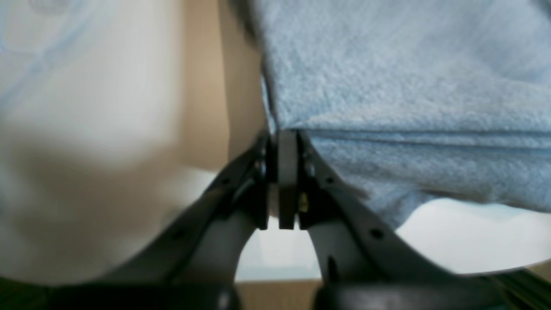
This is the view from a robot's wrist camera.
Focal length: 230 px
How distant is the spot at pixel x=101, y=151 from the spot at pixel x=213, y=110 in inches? 5
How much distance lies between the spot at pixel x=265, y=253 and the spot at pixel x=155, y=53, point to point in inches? 8
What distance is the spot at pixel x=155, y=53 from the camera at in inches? 8
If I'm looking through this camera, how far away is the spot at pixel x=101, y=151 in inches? 9
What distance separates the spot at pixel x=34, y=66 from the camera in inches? 9
